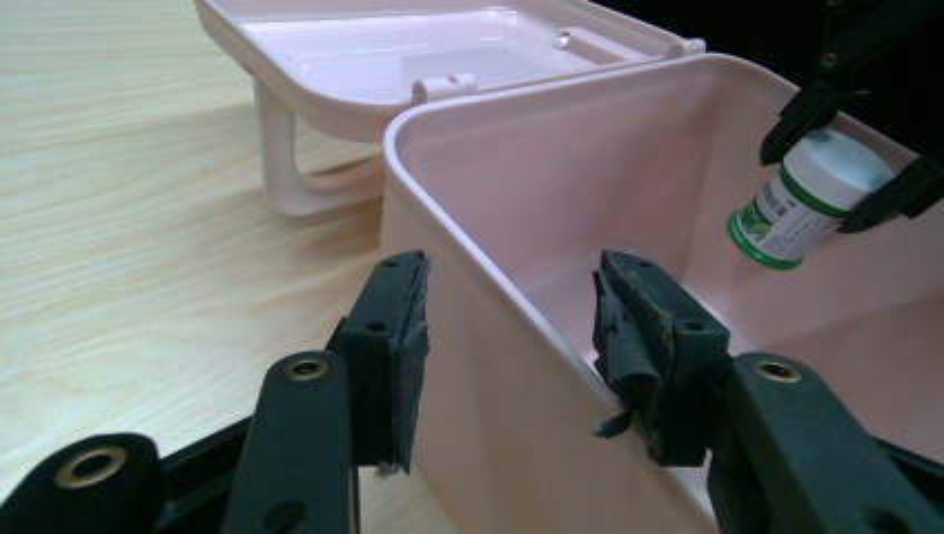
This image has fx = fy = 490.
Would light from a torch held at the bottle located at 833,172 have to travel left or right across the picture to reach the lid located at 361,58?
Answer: left
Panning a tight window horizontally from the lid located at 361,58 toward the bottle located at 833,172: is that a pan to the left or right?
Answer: right
